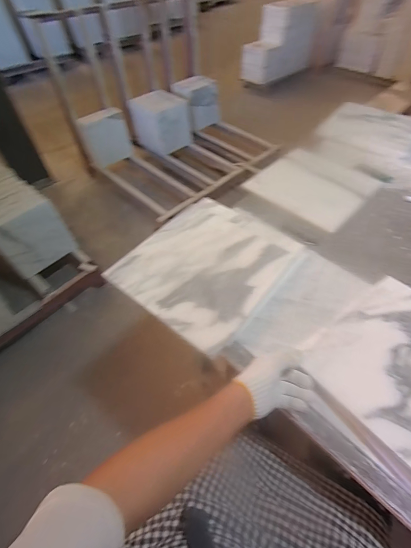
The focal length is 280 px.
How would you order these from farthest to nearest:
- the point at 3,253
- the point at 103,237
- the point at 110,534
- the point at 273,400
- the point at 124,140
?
the point at 124,140, the point at 103,237, the point at 3,253, the point at 273,400, the point at 110,534

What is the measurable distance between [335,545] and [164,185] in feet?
6.012

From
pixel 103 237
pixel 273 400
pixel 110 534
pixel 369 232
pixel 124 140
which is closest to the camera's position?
pixel 110 534

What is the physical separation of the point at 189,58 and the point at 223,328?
98.83 inches

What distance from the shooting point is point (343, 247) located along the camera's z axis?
67.1cm

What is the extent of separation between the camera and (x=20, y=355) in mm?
1334

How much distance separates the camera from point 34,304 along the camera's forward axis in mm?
1281

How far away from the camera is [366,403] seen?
0.430 meters

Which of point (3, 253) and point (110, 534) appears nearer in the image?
point (110, 534)

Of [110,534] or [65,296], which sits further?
[65,296]

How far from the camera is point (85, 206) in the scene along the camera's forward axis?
5.958 feet

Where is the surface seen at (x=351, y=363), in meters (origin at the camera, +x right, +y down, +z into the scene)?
(0.251, 0.154, 0.475)

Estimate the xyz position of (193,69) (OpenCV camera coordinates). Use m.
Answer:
(-0.102, -1.696, 2.291)

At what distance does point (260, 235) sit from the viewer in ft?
2.160

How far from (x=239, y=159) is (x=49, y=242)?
1.634 m

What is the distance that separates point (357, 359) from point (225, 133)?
215.3 centimetres

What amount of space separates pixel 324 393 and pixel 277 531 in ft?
0.732

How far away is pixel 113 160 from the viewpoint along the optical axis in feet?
6.452

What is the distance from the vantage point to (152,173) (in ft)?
6.193

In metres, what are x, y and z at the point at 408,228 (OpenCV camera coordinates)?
(0.542, -0.121, 0.740)

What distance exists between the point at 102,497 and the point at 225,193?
170.5cm

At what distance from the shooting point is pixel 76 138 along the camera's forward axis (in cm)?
181.0

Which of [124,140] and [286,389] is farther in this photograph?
[124,140]
